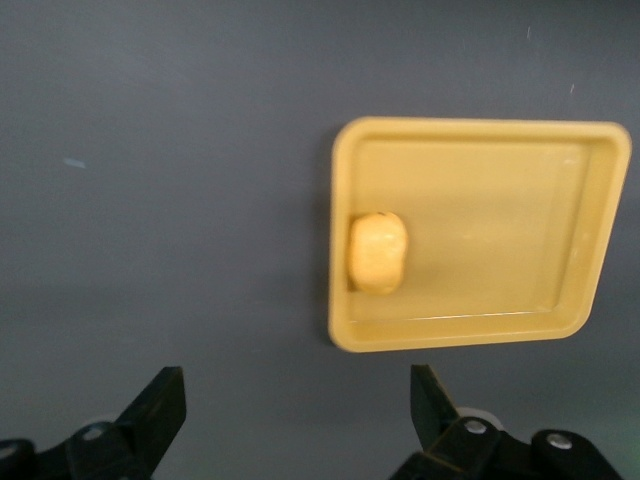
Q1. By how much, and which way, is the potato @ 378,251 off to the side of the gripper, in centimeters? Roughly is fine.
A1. 7 centimeters to the right

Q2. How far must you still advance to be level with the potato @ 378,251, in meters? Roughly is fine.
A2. About 0.23 meters

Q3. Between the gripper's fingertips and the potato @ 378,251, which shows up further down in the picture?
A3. The gripper's fingertips

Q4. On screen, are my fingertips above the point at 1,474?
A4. Yes

